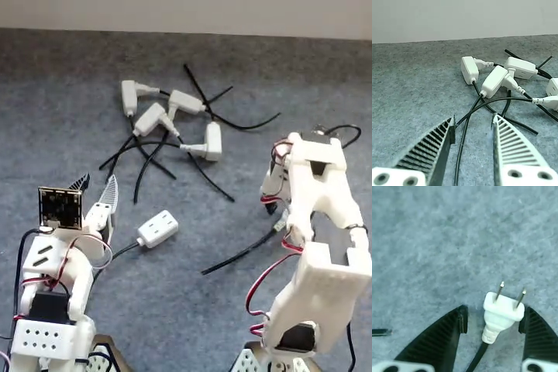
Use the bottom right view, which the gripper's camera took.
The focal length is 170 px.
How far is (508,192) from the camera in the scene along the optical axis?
0.259ft

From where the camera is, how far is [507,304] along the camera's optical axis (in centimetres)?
10.6

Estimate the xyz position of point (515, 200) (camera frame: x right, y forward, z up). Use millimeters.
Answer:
(24, 80, 37)

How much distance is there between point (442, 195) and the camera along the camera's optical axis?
0.269ft

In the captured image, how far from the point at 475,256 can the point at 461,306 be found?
36mm

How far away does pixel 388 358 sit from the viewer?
0.466ft

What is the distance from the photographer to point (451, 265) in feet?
0.325

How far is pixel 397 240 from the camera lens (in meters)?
0.094

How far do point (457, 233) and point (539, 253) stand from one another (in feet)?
0.148

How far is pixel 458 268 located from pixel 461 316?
0.031m

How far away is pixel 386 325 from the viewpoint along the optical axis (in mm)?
125

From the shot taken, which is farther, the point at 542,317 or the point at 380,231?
the point at 542,317

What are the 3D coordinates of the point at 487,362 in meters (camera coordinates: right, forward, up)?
(0.018, 0.139, -0.067)

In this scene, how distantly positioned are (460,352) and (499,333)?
34 mm

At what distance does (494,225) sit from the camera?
0.086m

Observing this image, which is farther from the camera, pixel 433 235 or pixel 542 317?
pixel 542 317

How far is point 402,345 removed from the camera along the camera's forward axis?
134 millimetres

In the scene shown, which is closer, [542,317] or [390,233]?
[390,233]

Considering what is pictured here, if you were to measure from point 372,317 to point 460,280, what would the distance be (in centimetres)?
6.6

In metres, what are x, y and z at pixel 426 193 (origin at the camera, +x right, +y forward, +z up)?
(-0.017, 0.082, 0.039)
